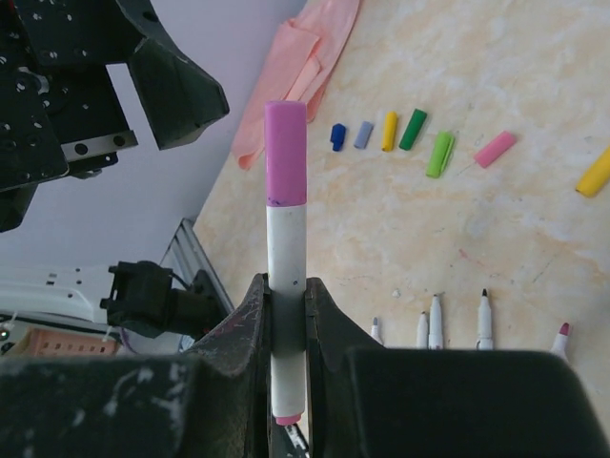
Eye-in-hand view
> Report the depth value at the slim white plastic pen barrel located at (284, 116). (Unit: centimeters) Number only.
10.4
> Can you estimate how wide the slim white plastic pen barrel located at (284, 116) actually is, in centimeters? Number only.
1.2
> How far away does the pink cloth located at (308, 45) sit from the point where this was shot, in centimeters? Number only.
60.4
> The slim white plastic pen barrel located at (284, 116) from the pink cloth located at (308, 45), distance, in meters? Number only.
0.569
